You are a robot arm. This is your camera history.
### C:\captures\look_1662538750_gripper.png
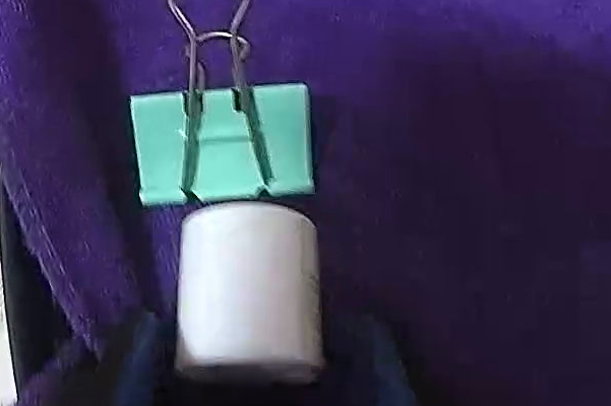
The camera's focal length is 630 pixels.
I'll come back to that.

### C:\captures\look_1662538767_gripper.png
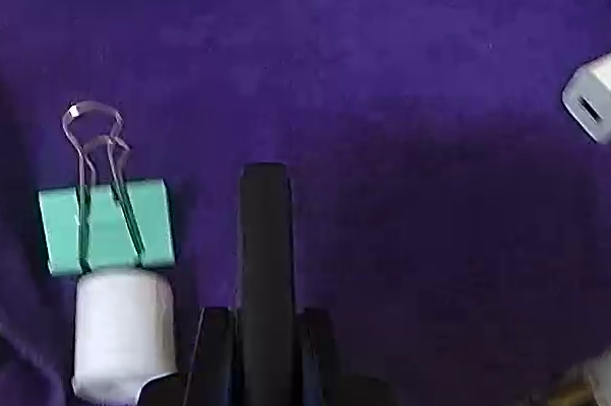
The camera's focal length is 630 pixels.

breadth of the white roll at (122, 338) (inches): 1.1
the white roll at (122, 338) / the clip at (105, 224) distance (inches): 1.8
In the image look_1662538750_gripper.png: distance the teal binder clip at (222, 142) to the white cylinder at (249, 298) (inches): 1.7
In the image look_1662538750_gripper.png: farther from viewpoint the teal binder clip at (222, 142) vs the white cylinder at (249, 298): teal binder clip
